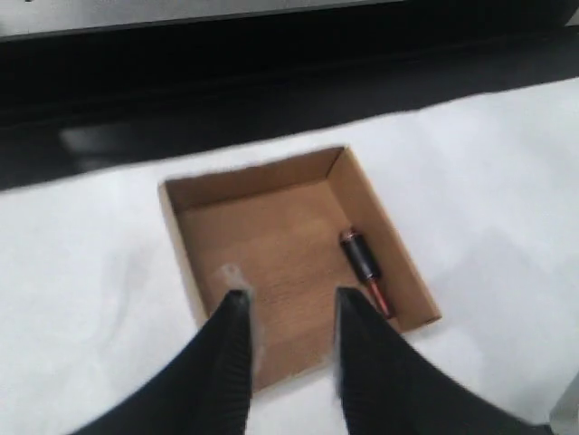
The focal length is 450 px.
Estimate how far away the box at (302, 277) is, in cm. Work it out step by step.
Actual size ≈ 15.1 cm
Endpoints: (259, 166), (331, 350)
Size in pixels = √((331 − 259)² + (350 − 166)²) = 198 px
Distance = focal length × actual size ÷ size in pixels = 450 × 15.1 ÷ 198 = 34.3 cm
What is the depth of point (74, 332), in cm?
30.4
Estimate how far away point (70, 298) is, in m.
0.314
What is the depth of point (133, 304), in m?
0.320
